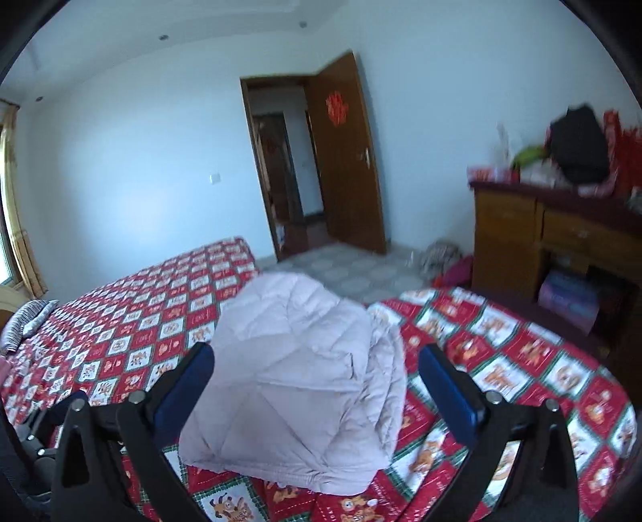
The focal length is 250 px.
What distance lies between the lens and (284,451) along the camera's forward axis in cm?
15.7

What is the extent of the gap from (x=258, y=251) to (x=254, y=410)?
2361 mm

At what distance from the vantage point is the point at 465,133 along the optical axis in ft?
3.640

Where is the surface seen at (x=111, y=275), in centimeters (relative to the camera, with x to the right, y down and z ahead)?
(-196.8, 1.3, 178.3)

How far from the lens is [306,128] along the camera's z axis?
3.742 metres

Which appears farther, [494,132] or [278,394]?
[494,132]

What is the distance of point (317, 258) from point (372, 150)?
1.180m

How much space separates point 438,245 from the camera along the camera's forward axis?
1.593 m

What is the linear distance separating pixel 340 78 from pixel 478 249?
1926 mm

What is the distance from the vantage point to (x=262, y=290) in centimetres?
38.3

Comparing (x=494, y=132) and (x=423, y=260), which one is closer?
(x=494, y=132)

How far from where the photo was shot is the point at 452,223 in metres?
1.496

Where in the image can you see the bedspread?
[522,361]

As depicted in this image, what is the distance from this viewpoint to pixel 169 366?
0.438 meters

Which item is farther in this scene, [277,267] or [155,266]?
[277,267]

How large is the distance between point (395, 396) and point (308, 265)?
2157 millimetres

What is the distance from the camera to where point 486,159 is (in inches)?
41.73

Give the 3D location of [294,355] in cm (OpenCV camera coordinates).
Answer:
(-2.1, 8.4, 24.2)
